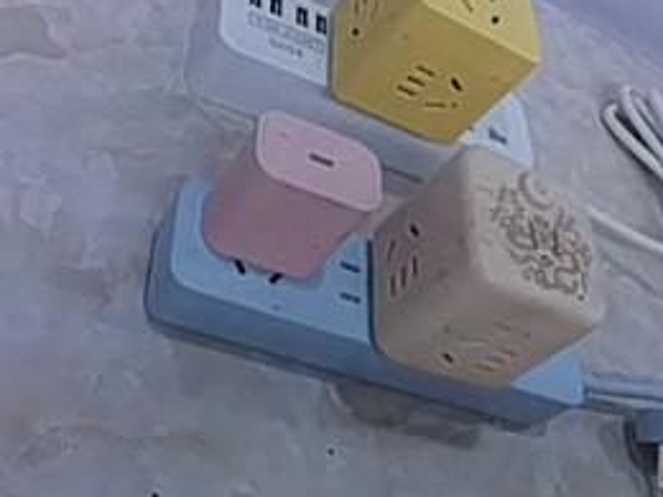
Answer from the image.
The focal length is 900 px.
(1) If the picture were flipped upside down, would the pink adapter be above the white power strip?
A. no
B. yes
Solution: B. yes
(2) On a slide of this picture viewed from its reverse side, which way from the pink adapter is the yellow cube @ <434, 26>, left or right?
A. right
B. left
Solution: B. left
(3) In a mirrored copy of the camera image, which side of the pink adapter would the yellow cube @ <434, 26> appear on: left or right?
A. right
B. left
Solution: B. left
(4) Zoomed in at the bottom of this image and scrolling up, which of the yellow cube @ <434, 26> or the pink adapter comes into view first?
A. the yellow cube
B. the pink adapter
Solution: B. the pink adapter
